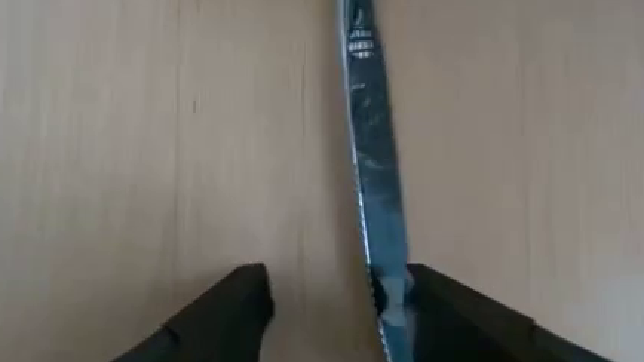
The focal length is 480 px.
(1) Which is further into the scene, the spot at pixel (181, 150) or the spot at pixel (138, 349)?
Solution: Probably the spot at pixel (181, 150).
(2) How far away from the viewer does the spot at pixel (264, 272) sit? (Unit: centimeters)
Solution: I'd estimate 10 centimetres.
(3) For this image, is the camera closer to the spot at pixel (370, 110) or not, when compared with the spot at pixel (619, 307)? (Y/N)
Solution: Y
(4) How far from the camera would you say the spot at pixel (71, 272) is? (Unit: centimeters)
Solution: 9 centimetres or so.
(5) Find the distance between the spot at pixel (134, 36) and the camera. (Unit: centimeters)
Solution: Its depth is about 10 centimetres.
